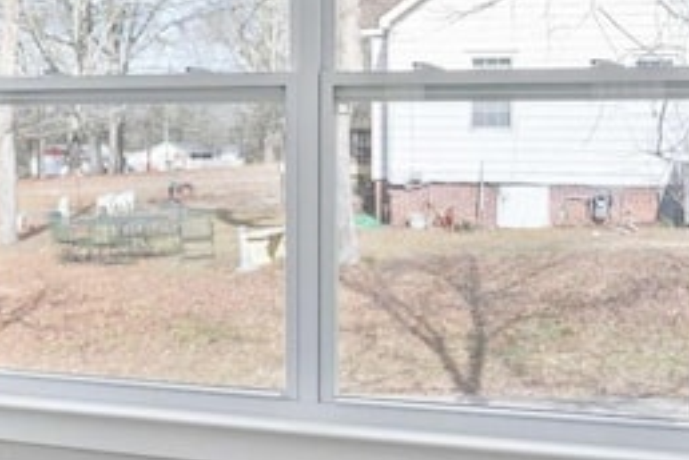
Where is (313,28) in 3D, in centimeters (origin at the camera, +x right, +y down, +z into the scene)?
(-8, -51, 266)

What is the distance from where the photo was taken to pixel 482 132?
8.65 ft

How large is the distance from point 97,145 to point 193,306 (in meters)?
0.51

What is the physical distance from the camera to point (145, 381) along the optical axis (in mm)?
2814

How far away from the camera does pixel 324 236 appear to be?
106 inches

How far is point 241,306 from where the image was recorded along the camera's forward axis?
2.77 meters

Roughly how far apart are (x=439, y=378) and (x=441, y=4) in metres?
0.92

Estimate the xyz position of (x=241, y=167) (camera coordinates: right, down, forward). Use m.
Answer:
(-0.27, -0.16, 2.74)

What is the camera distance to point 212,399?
2769mm

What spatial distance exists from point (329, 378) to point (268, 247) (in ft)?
1.19

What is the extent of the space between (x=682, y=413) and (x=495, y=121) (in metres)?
0.79

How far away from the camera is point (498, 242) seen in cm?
266

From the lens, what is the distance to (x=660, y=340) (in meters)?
2.63

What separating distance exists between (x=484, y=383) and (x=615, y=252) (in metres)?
0.44

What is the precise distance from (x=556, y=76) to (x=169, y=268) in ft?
3.58

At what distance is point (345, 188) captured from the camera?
8.84 ft

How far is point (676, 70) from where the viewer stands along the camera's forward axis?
255 cm

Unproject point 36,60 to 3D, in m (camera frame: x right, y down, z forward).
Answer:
(-0.85, -0.47, 2.79)
